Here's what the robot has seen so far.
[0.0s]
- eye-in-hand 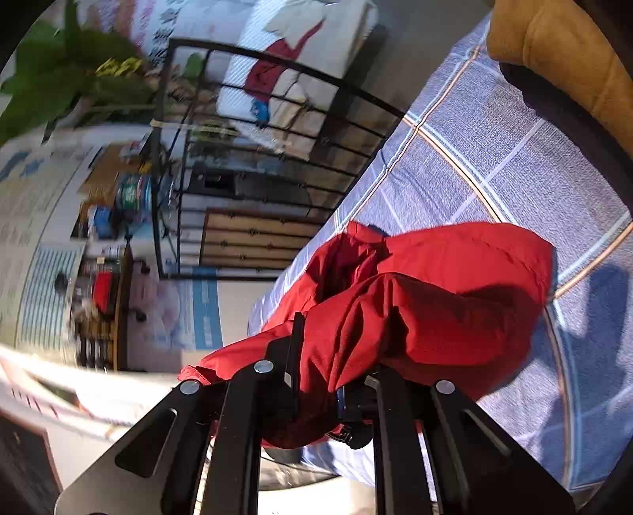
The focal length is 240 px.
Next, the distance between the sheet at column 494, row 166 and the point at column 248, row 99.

Approx. 65.2 inches.

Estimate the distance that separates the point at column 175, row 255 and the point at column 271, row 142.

Approx. 34.3 inches.

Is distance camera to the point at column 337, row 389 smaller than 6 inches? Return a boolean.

True

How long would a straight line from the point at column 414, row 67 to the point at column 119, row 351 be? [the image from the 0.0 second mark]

Approx. 78.9 inches.

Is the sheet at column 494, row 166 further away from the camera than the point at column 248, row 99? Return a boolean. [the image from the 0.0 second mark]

False

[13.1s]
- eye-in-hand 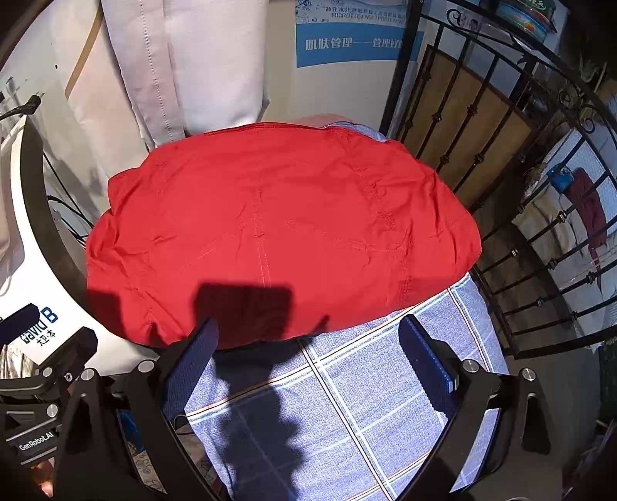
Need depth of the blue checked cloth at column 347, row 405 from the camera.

Approx. 14.4 inches.

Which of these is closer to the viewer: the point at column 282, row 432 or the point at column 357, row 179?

The point at column 357, row 179.

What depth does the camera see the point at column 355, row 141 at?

Approx. 12.6 inches.

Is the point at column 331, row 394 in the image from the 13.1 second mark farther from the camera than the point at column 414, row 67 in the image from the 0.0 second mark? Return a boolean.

False

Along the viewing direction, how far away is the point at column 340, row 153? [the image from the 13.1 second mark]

Approx. 11.7 inches.

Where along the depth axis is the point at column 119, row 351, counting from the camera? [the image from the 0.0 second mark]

Approx. 34.8 inches.

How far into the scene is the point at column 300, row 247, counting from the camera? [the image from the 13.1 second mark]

Approx. 9.4 inches.

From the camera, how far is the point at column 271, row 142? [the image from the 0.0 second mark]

Approx. 53.0 inches.

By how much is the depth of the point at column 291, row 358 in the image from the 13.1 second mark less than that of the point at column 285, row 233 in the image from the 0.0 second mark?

34.7 inches.

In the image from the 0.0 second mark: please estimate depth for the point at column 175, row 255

Approx. 47.8 inches.

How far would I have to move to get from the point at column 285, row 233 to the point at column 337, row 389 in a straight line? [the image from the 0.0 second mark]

Approx. 48.3 inches.

